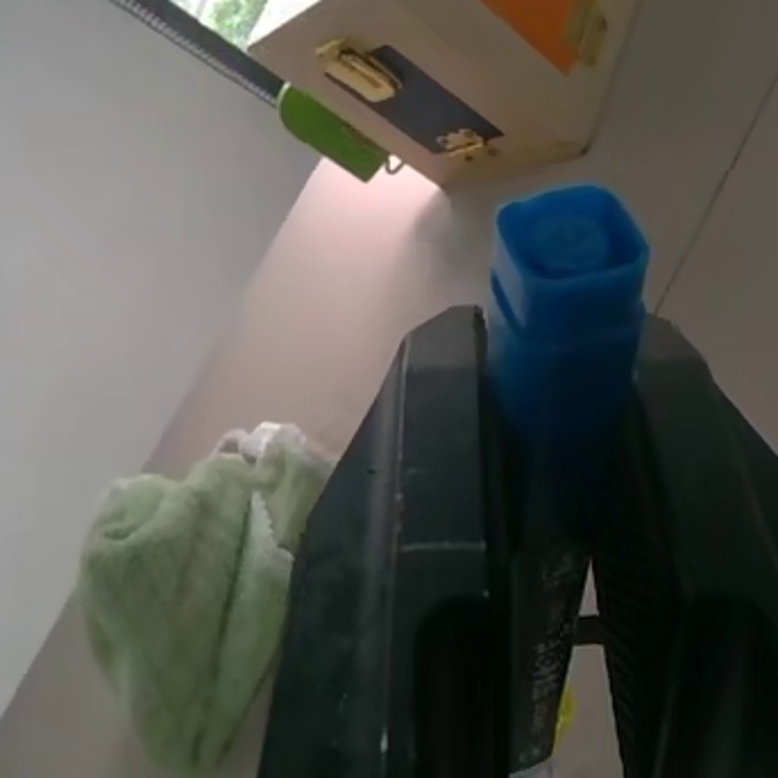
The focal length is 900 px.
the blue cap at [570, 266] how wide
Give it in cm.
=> ~1.2 cm.
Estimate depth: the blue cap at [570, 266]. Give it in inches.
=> ~2.6 in.
